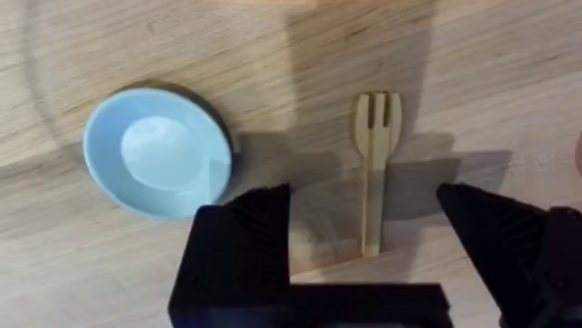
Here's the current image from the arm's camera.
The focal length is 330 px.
> how far away is the point at [205, 131] from the camera in this shot
(A) 176 mm
(B) 251 mm
(C) 359 mm
(A) 176 mm
> Find the real distance, not the image one, between the fork seen at [372, 164] and the light blue plate seen at [156, 149].
(A) 124 mm
(B) 85 mm
(C) 266 mm
(D) 182 mm
(A) 124 mm
> please estimate depth for the light blue plate seen at [156, 149]
(A) 111 mm
(B) 185 mm
(C) 515 mm
(D) 309 mm
(B) 185 mm
